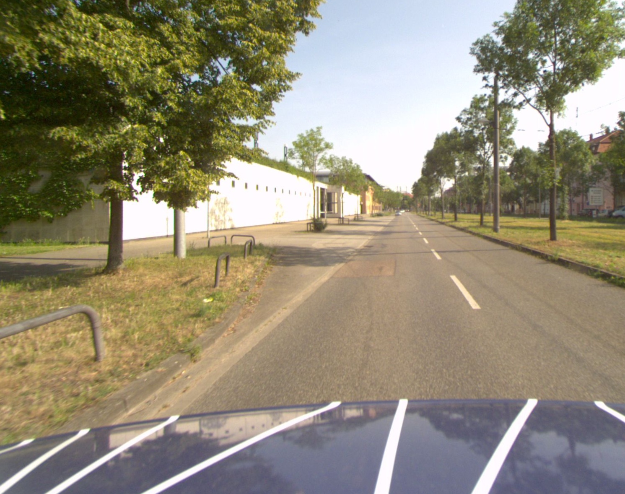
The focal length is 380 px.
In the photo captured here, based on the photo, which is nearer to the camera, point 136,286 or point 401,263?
point 136,286

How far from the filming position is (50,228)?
1983cm

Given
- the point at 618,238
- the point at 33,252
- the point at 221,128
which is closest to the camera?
the point at 221,128

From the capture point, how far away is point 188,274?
10350 millimetres

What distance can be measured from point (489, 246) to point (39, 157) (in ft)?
46.0

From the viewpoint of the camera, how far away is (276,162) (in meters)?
40.4

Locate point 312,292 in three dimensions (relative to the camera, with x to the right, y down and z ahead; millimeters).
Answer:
(100, 936, 8388)

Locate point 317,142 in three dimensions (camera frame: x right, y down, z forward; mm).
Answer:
(556, -7172, 26342)

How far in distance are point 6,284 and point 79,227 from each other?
9.60m

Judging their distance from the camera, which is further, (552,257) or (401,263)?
(401,263)

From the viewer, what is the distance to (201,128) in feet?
27.3

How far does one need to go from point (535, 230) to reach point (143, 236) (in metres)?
21.0

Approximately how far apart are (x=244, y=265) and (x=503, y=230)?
15.9 metres

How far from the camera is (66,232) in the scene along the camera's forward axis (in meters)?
19.7

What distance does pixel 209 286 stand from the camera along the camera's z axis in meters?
8.49

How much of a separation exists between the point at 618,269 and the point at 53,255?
57.3 feet

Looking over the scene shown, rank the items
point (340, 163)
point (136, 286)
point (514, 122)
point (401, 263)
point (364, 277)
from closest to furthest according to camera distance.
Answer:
point (136, 286) < point (364, 277) < point (401, 263) < point (514, 122) < point (340, 163)

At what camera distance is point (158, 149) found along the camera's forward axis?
8548 millimetres

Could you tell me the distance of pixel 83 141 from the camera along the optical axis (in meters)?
7.59

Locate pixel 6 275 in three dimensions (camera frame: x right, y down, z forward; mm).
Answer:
(-7321, 597, 11838)

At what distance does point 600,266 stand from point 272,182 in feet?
110

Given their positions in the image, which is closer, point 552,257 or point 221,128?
point 221,128

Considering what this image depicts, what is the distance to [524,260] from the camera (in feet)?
33.0
